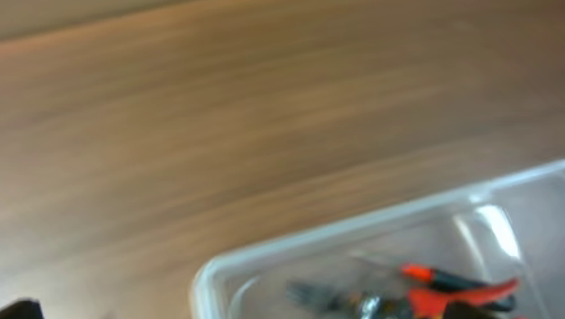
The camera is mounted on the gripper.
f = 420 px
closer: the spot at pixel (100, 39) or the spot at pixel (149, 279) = The spot at pixel (149, 279)
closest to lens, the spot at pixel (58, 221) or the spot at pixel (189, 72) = The spot at pixel (58, 221)
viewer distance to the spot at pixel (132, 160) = 0.399 m
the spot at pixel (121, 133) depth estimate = 0.406 m
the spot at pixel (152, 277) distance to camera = 0.365 m
